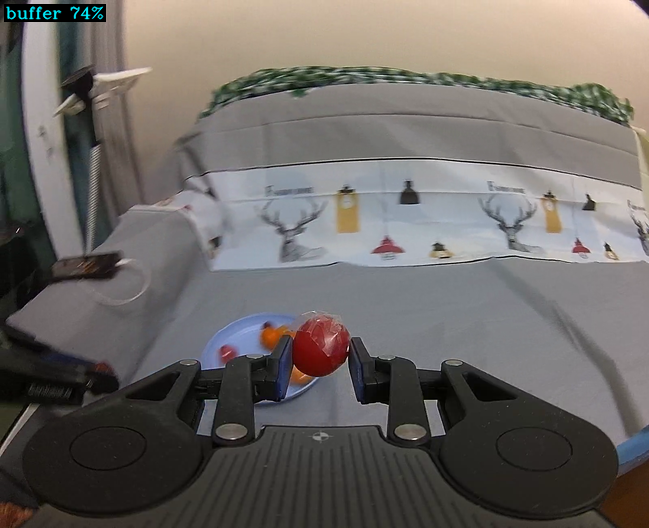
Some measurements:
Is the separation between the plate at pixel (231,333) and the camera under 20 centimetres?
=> No
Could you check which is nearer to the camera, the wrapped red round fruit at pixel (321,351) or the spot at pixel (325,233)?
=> The wrapped red round fruit at pixel (321,351)
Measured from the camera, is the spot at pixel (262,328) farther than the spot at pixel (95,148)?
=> No
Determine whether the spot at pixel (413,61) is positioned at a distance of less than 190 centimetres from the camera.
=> Yes
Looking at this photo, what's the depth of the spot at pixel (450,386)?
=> 7.8 centimetres
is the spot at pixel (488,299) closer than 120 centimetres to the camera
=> Yes
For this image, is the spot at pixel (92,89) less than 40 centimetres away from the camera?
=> No
